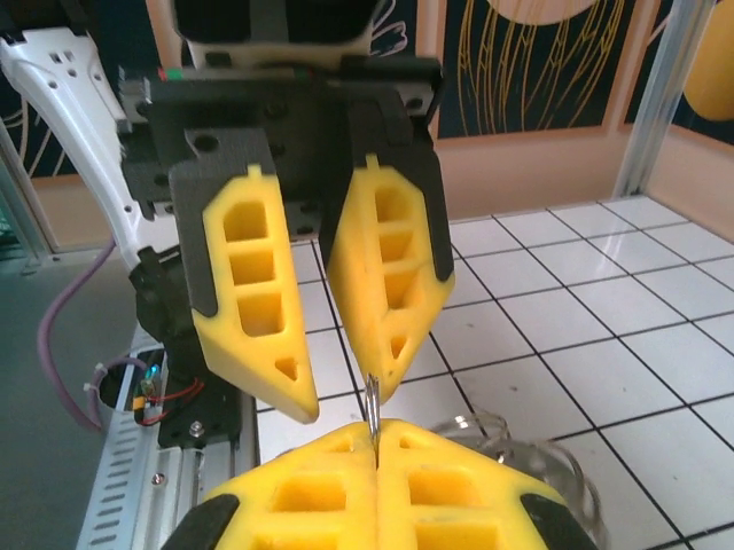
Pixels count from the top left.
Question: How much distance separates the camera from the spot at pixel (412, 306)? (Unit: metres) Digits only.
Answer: 0.125

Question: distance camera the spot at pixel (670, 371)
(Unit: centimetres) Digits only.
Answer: 46.2

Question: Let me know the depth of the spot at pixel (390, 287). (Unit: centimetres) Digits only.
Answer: 12.5

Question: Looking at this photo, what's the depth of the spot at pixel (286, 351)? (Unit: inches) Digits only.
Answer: 4.3

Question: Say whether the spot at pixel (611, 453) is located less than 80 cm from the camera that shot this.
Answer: yes

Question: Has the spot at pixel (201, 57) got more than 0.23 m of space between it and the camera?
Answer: no

